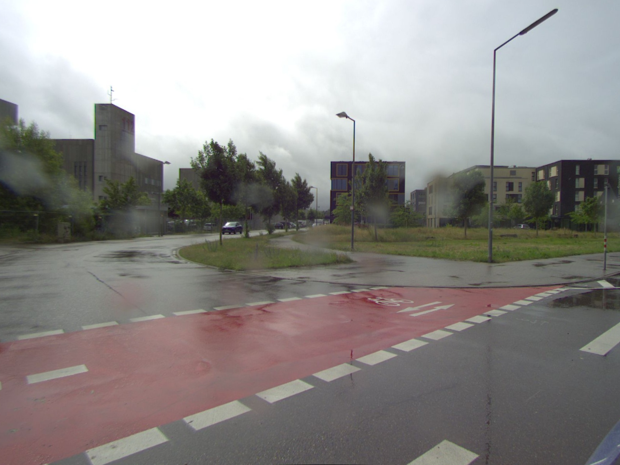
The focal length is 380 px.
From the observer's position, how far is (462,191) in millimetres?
37372

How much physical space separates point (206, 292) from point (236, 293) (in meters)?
0.64

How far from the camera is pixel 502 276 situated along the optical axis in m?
11.3

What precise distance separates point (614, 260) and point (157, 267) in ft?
60.8

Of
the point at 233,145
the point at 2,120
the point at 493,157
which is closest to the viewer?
the point at 493,157

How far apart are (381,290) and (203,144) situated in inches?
711

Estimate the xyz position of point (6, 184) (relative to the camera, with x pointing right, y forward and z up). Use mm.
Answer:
(-20432, 26730, 3104)

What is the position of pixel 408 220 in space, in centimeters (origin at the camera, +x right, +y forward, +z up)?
(1841, 7131, 223)

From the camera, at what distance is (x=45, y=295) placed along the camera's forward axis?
27.5 feet

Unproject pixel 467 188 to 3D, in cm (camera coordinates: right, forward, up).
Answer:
(1616, 3891, 432)

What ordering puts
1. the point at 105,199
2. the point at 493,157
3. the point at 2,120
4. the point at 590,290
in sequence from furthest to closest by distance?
the point at 105,199 > the point at 2,120 > the point at 493,157 > the point at 590,290

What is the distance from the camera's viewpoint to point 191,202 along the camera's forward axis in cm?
4878

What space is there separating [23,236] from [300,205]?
42120 mm

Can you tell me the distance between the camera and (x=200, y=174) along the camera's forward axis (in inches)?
920

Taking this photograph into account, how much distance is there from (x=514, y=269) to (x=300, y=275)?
714 cm

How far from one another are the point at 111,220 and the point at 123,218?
4.34 feet

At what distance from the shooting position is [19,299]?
8054mm

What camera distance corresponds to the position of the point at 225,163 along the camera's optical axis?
22263 millimetres

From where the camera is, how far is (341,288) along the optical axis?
31.0 feet

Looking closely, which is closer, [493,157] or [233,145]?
[493,157]

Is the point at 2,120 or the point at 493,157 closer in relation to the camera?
the point at 493,157

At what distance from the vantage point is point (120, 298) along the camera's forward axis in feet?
25.6

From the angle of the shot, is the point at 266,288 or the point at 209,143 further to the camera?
the point at 209,143
